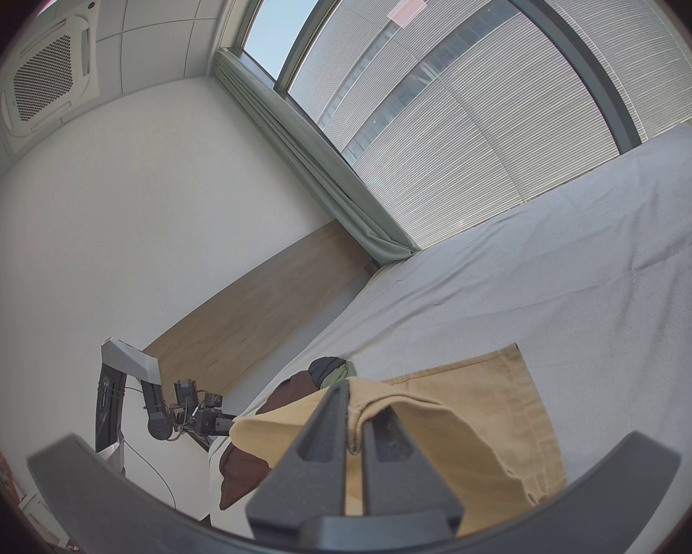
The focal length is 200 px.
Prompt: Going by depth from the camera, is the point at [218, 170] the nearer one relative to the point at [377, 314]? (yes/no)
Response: no

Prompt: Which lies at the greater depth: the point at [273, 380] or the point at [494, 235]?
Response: the point at [273, 380]

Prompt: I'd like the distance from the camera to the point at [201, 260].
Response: 93 centimeters

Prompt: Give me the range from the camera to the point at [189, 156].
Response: 101 centimeters

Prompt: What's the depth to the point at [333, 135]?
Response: 122 centimeters

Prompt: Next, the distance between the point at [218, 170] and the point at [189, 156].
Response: 25 centimeters

